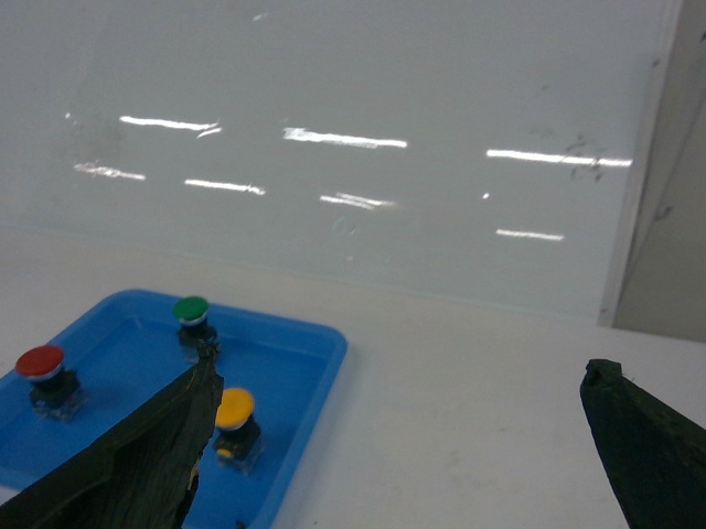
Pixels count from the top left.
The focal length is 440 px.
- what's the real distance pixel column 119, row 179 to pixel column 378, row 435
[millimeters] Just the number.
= 615
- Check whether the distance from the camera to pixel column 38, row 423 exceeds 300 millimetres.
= yep
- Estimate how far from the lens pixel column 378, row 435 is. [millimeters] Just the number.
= 431
